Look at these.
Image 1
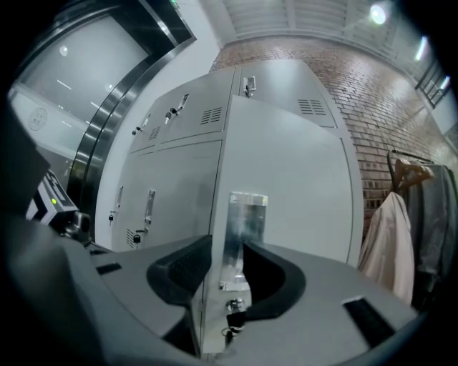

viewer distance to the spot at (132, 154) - 435 millimeters
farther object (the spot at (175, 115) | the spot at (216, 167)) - the spot at (175, 115)
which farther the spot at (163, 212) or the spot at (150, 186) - the spot at (150, 186)
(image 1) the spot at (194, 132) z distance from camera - 305 millimeters
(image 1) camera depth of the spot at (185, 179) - 267 millimeters
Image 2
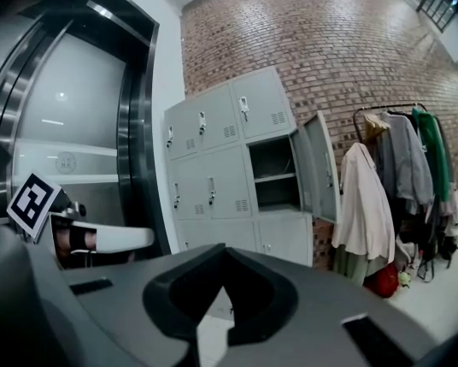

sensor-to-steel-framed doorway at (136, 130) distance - 778 millimeters
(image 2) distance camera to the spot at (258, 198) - 1059 millimeters
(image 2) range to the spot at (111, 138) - 703 millimeters
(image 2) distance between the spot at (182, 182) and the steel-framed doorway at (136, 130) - 531 millimeters
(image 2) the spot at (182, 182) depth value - 870 millimeters
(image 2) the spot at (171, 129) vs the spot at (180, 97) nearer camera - the spot at (171, 129)
